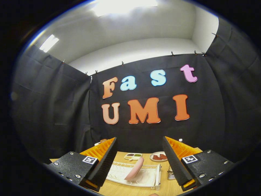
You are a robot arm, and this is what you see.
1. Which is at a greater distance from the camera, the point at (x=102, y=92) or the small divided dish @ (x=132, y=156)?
point at (x=102, y=92)
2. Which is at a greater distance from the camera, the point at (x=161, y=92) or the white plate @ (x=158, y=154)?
point at (x=161, y=92)
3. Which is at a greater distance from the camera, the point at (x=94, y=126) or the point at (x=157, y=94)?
point at (x=94, y=126)
